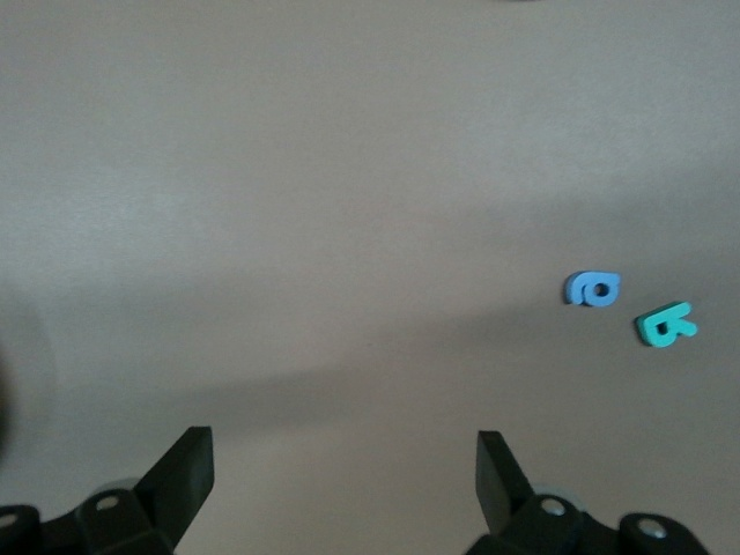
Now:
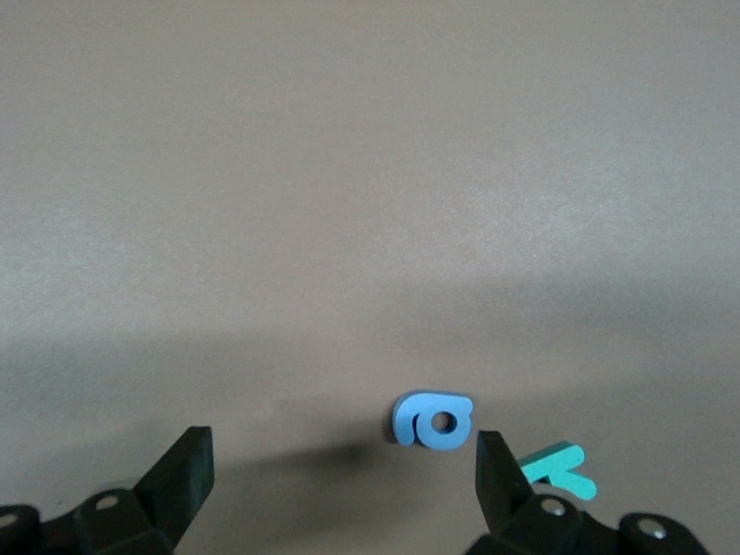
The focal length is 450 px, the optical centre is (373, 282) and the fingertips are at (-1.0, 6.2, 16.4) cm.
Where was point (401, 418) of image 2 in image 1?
[574, 288]
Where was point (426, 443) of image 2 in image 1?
[590, 303]
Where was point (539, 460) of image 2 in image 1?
[659, 312]
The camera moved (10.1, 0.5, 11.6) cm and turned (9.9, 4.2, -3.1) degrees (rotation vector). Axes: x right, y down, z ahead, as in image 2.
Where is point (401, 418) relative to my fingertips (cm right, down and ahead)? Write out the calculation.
In image 1: (574, 288)
Lens distortion: small
Corrected for the turn = (574, 288) rotated by (-9.9, -4.2, 3.1) degrees = (536, 375)
Parallax in x = 536 - 401 = 135 px
Pixels from centre = 536 - 373 = 163 px
Depth = (focal length · move right - pixels from centre · move ahead) / parallax = (450 · 10.1 - 163 · 11.6) / 135 = (4545 - 1890.8) / 135 = 2654.2 / 135 = 19.7 cm
Right of the camera = (x - centre x) · depth / focal length = (401 - 373) · 19.7 / 450 = 1.2 cm
Down from the camera = (y - centre y) · depth / focal length = (418 - 282) · 19.7 / 450 = 6.0 cm
Offset = (right, down, depth) - fingertips = (1.2, 6.0, 19.7) - (-1.0, 6.2, 16.4) = (2.2, -0.2, 3.3) cm
Between the fingers? no
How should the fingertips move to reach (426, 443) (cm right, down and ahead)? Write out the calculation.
In image 1: (590, 303)
Lens distortion: small
Corrected for the turn = (590, 303) rotated by (-9.9, -4.2, 3.1) degrees = (552, 391)
Parallax in x = 552 - 426 = 126 px
Pixels from centre = 552 - 373 = 179 px
Depth = (focal length · move right - pixels from centre · move ahead) / parallax = (450 · 10.1 - 179 · 11.6) / 126 = (4545 - 2076.4) / 126 = 2468.6 / 126 = 19.6 cm
Right of the camera = (x - centre x) · depth / focal length = (426 - 373) · 19.6 / 450 = 2.3 cm
Down from the camera = (y - centre y) · depth / focal length = (443 - 282) · 19.6 / 450 = 7.0 cm
Offset = (right, down, depth) - fingertips = (2.3, 7.0, 19.6) - (-1.0, 6.2, 16.4) = (3.3, 0.8, 3.2) cm
Between the fingers? no
